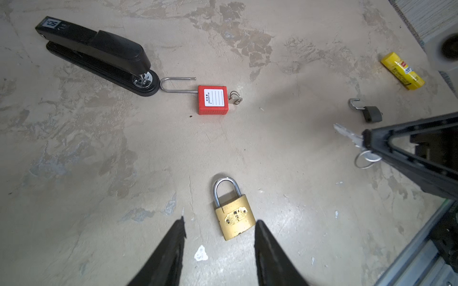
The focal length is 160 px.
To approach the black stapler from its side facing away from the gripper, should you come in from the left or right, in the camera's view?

left

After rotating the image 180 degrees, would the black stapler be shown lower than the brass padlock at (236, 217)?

yes

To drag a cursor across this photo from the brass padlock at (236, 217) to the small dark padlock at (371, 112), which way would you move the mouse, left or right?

right

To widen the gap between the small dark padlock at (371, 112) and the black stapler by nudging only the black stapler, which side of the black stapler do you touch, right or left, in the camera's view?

right

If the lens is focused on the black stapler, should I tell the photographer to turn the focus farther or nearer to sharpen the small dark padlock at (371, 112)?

farther

